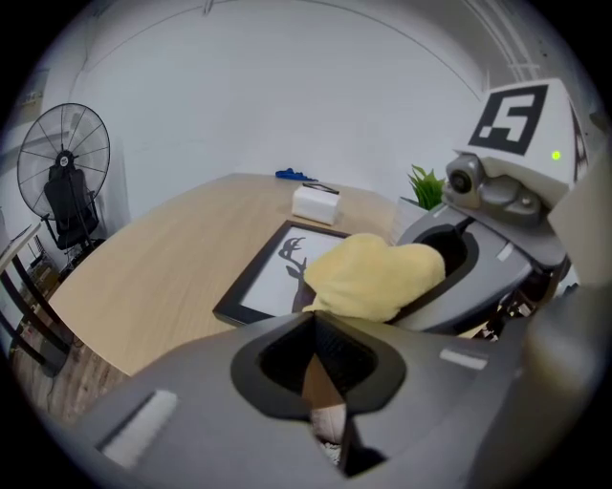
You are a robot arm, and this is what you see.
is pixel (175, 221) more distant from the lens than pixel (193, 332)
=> Yep
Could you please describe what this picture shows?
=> A fisheye view shows two grey grippers at a wooden table with a soft yellow item, a black-framed picture of a deer and a white box, with a large black fan in the background.
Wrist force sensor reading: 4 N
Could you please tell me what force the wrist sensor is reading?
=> It reads 4 N.
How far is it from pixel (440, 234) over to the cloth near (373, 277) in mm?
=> 70 mm
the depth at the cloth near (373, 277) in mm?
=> 73 mm
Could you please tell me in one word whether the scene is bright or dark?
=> Bright
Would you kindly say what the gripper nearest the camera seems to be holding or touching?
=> A soft yellow cloth-like item
